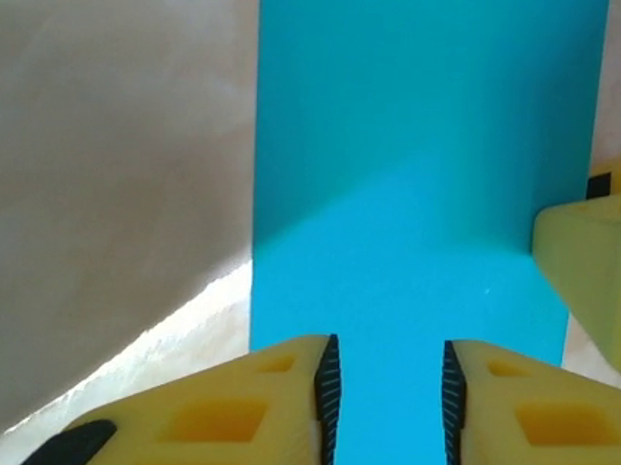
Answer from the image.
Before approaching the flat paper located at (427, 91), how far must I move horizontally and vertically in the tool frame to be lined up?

8 mm to the right, 27 mm up

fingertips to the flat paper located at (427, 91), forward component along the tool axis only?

Approximately 56 mm

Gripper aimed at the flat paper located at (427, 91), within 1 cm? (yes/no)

No

